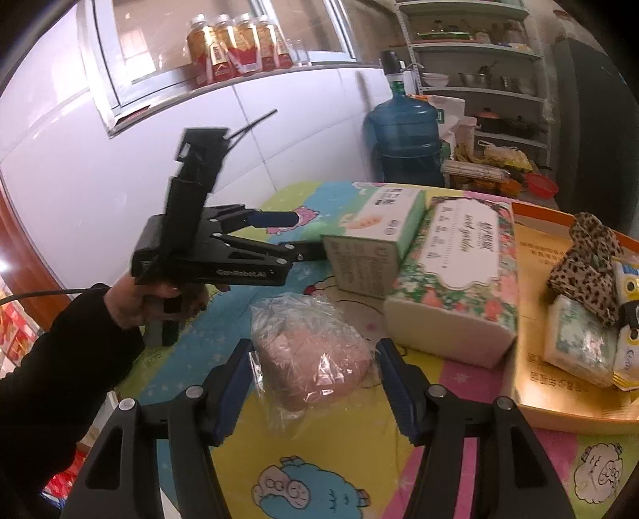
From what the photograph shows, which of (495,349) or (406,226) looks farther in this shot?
(406,226)

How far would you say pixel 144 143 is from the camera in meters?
0.269

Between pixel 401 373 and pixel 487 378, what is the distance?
10.3 centimetres

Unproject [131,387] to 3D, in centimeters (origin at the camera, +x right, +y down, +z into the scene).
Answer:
(-22.6, 13.2, 21.3)

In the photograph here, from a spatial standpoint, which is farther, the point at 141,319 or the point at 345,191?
the point at 345,191

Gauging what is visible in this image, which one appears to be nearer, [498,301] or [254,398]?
[498,301]

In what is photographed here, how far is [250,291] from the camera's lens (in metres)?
0.275

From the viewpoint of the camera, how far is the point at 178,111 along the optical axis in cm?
29.4

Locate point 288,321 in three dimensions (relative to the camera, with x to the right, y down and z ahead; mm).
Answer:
(-13, 19, 110)

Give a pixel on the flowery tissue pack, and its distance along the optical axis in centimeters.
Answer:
[455,279], 12.8 centimeters

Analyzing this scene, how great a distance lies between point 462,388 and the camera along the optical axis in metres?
0.132

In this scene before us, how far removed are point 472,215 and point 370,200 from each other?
0.091 m

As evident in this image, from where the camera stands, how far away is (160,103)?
0.263 m

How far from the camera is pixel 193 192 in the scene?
137 millimetres

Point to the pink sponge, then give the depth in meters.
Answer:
(309, 355), 0.097 meters

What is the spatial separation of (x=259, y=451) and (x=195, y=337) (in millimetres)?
153

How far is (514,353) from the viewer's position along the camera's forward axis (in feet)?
0.349

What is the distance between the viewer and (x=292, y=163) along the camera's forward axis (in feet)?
1.788

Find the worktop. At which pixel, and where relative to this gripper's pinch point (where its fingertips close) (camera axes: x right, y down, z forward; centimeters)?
(352, 451), offset (2.1, 7.3, -0.1)

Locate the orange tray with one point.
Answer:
(559, 395)

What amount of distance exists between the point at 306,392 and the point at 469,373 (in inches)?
4.74
